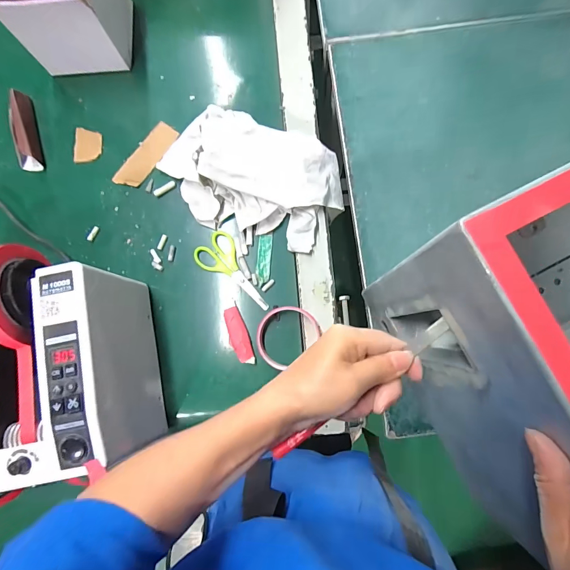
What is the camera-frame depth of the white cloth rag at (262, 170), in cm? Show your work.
Opposite edges: (168, 150), (342, 210)
True span parallel to the image plane ~ 25.5 cm
Span in pixels = sqrt((342 - 168)**2 + (210 - 150)**2) = 184 px
Focal length ~ 350 px
Distance from the camera = focal length * true span / span in pixels = 350 * 25.5 / 184 = 48.5 cm
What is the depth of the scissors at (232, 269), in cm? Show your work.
Opposite edges: (200, 246), (266, 311)
True span parallel to the image plane ~ 13.1 cm
Span in pixels = sqrt((266 - 200)**2 + (311 - 246)**2) = 93 px
Distance from the camera = focal length * true span / span in pixels = 350 * 13.1 / 93 = 49.3 cm
